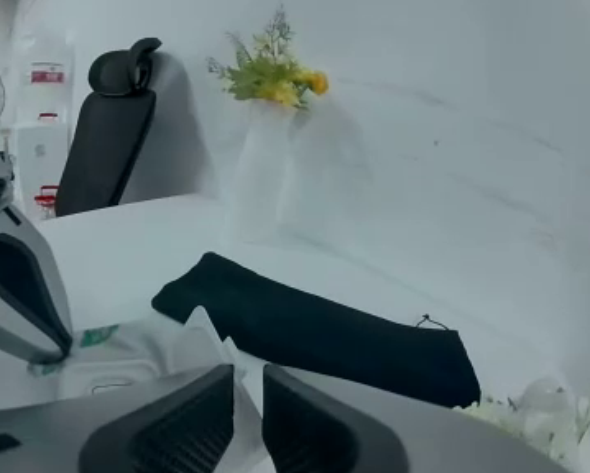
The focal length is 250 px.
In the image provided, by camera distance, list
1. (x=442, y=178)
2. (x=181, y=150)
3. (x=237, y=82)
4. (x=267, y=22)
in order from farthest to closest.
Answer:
(x=181, y=150)
(x=267, y=22)
(x=442, y=178)
(x=237, y=82)

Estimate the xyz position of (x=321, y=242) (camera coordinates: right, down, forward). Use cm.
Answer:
(5.4, 1.1, 50.7)

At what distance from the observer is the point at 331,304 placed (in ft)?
1.026

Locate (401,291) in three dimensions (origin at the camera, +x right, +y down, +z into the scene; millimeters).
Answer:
(190, 95, 427)

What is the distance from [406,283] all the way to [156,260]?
429 mm

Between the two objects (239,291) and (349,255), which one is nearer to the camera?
(239,291)

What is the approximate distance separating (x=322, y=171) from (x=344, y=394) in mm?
431

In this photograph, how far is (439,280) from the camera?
42.5 centimetres

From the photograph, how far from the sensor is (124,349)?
137 millimetres

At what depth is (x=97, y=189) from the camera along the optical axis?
517 millimetres

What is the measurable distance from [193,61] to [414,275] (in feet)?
2.282

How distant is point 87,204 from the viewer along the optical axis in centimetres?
53.4

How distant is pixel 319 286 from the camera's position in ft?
1.226

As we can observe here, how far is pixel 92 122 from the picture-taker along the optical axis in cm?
57.5

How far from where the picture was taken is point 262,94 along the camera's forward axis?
0.344 metres

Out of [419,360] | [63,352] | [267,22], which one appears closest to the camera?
[63,352]

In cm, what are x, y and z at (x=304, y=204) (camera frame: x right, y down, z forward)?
(2.0, -6.5, 50.2)

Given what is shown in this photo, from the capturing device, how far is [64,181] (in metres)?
0.627

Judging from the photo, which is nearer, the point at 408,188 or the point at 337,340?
the point at 337,340

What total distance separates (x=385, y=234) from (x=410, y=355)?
238 millimetres

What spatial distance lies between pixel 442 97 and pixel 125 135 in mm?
650

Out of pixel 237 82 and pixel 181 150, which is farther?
pixel 181 150

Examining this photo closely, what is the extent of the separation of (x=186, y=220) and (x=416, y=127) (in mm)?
438
